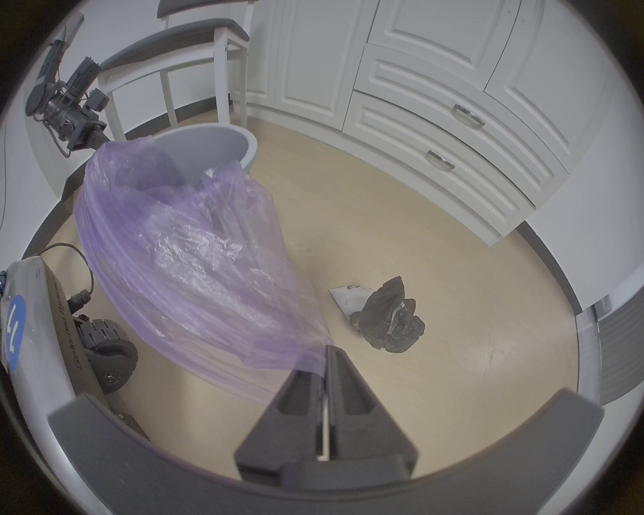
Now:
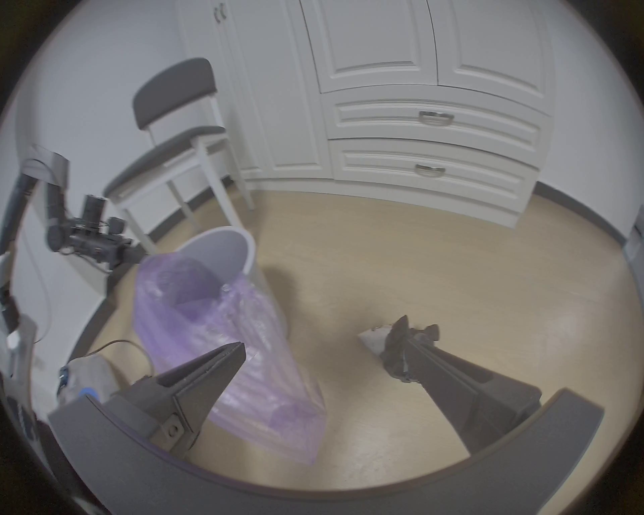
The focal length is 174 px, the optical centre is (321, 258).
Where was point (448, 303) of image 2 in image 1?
[419, 286]
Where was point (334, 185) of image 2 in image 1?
[339, 138]
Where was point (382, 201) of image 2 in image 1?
[381, 172]
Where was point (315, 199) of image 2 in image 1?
[315, 146]
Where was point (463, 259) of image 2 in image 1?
[441, 252]
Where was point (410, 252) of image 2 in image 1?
[396, 228]
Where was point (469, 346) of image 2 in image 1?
[429, 331]
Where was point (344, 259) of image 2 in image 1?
[330, 211]
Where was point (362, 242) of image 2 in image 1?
[353, 201]
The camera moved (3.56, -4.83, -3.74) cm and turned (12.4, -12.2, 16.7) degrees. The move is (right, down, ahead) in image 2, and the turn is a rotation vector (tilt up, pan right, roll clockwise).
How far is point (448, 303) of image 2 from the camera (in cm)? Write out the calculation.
In image 1: (419, 286)
Lens distortion: too large to triangulate
Estimated depth: about 35.8 cm
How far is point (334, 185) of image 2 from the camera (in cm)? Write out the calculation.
In image 1: (339, 138)
Lens distortion: too large to triangulate
Estimated depth: about 78.2 cm
